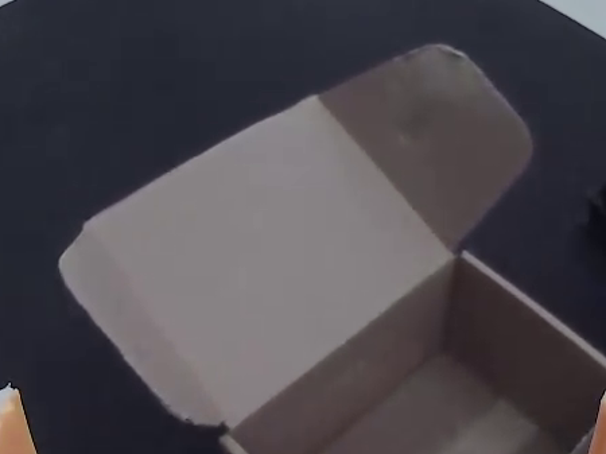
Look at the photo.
1. In the real world, how wide is the lid at pixel (226, 275) (centimeters)?
12.3 centimetres
